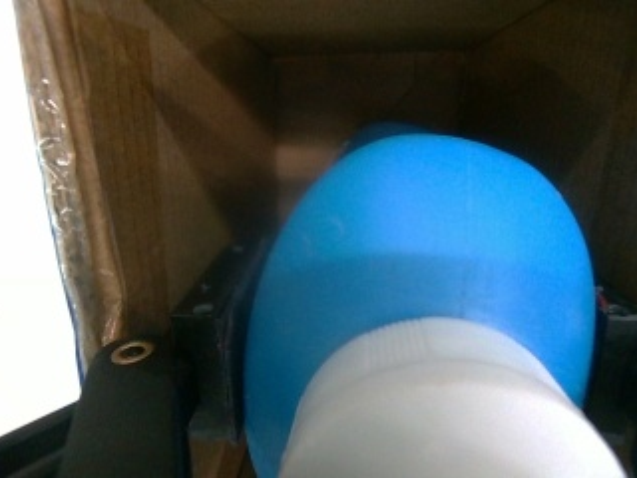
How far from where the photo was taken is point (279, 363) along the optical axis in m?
0.074

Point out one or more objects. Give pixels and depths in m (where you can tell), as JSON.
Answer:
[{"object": "cardboard box", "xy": [122, 180], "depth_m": 0.073}, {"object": "white cap", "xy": [440, 409]}, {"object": "blue bottle", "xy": [423, 269], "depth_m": 0.067}]

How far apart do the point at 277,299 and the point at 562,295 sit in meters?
0.048

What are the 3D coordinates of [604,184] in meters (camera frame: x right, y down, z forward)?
(0.068, -0.013, 0.097)

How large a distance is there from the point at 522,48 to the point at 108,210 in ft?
0.451

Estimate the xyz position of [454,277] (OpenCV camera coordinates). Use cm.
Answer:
(2.1, 0.6, 6.7)

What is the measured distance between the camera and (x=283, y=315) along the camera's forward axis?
74mm

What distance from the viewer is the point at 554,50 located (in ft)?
0.389

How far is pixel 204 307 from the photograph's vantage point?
0.245ft

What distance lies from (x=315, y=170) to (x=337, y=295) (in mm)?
167

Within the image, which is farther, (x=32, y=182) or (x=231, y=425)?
(x=32, y=182)

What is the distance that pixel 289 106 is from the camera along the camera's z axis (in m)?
0.222

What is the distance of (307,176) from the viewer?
232mm

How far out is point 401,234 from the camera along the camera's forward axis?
68 millimetres

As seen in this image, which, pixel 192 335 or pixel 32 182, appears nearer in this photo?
pixel 192 335

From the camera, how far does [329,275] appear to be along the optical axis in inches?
2.76

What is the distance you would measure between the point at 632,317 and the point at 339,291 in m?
0.049

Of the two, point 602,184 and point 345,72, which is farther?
point 345,72
